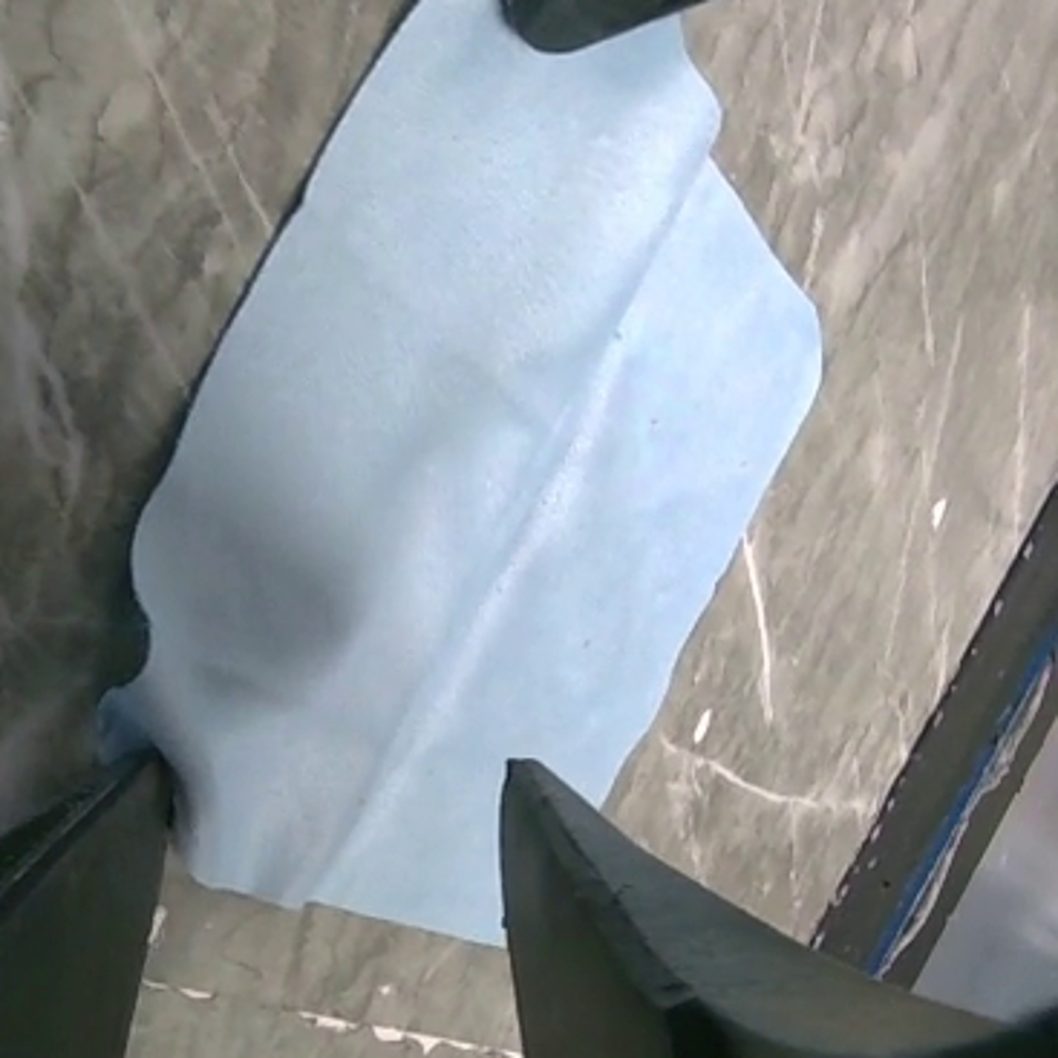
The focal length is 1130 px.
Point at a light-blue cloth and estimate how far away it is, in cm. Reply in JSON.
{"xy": [517, 373], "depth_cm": 17.3}
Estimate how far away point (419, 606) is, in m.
0.176
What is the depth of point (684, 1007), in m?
0.070
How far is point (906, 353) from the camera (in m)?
0.258
